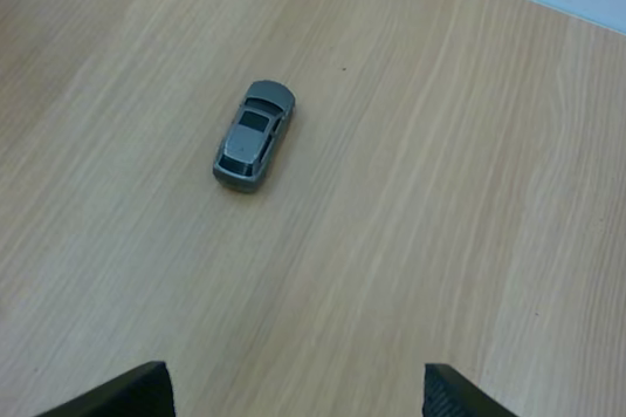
Edge to edge, the small dark grey car spans 0.024 metres.
